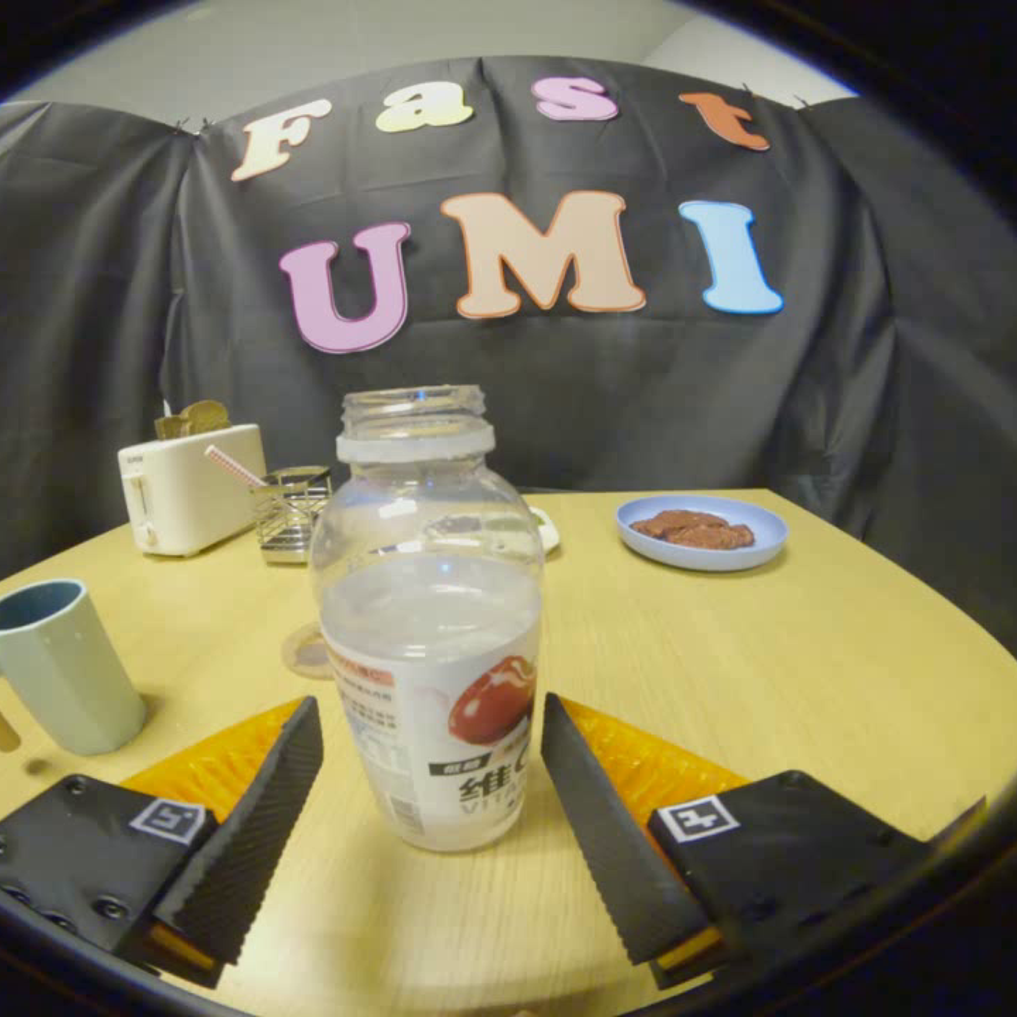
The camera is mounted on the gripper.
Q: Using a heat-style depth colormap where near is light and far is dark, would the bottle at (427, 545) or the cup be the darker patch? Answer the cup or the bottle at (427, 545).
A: The cup
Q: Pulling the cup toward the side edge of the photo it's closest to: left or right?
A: Left
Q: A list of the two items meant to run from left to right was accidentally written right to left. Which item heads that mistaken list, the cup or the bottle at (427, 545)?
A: The bottle
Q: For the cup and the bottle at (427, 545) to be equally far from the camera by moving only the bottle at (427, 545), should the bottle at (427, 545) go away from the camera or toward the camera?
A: Away from the camera
